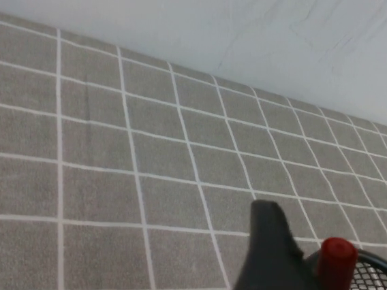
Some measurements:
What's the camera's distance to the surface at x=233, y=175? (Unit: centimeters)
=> 31.8 cm
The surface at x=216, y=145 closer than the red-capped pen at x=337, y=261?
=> No
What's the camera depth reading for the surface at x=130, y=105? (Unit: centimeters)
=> 31.8 cm
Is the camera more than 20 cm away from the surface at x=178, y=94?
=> Yes
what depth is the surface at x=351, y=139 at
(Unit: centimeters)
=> 45.6 cm
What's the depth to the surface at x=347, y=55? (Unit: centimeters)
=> 42.0 cm
